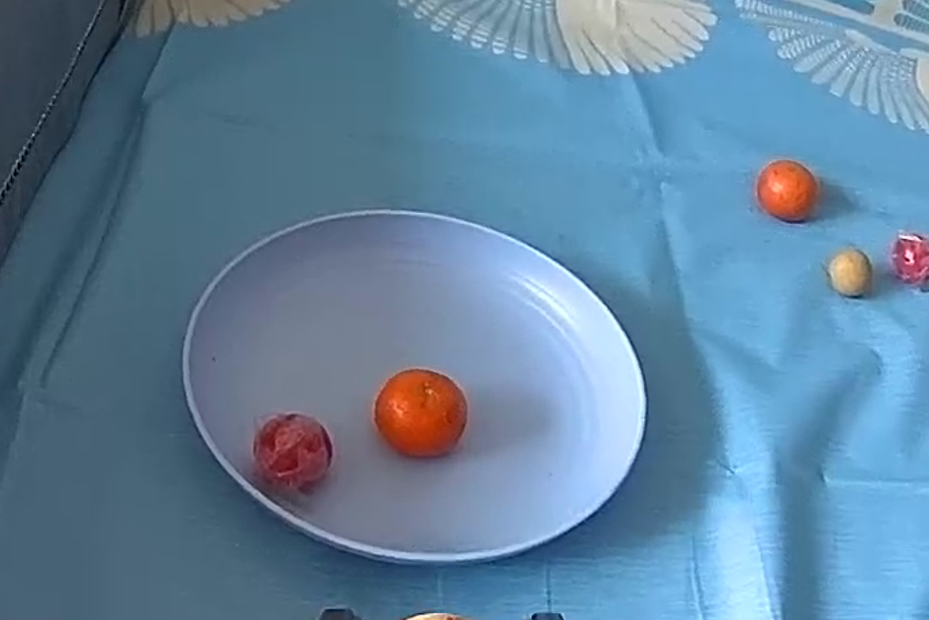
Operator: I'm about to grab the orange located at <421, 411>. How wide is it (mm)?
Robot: 38 mm
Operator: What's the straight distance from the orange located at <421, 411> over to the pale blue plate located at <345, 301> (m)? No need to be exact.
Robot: 0.08 m
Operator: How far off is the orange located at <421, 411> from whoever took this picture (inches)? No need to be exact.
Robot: 16 in
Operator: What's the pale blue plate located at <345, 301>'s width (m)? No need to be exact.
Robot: 0.20 m
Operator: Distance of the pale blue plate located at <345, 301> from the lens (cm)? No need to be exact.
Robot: 47 cm
